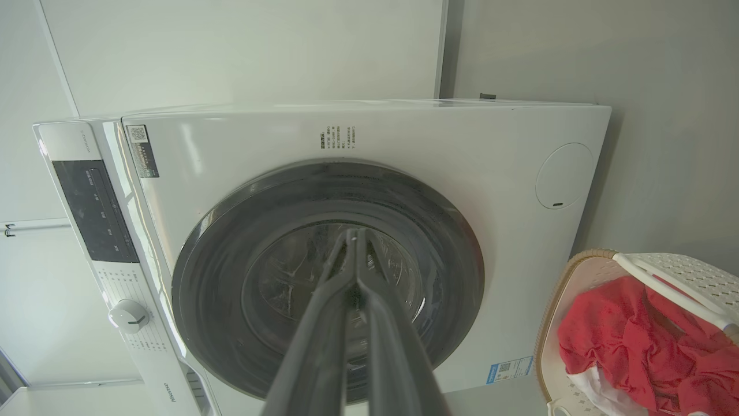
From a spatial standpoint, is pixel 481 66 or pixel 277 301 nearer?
pixel 277 301

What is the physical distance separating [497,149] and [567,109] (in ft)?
0.38

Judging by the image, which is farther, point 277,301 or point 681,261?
point 277,301

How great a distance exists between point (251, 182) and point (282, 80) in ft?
2.08

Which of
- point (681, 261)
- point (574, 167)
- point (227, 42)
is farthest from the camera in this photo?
point (227, 42)

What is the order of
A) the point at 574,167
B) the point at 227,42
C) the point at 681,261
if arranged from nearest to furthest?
the point at 681,261, the point at 574,167, the point at 227,42

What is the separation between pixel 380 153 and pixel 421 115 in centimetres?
7.5

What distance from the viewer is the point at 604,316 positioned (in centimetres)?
38.3

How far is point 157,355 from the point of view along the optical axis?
1.619ft

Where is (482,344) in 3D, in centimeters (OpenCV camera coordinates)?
(23.3, 23.7, 58.8)

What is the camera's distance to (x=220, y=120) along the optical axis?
1.160ft

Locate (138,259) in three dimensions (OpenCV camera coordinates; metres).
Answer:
(-0.356, 0.045, 0.427)

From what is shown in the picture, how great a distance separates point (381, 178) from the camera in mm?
389

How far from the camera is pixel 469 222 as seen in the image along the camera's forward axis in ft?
1.49

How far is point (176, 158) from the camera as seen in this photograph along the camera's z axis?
364mm

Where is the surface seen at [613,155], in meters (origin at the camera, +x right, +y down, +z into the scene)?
(0.400, -0.124, 0.457)

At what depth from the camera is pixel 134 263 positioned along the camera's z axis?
0.43m

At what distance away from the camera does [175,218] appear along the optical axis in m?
0.39

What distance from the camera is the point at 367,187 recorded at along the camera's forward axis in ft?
1.30

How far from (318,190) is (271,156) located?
7.7cm

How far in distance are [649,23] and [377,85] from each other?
0.67 metres

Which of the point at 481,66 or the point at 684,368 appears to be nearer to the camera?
the point at 684,368

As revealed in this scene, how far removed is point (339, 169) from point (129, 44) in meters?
0.87
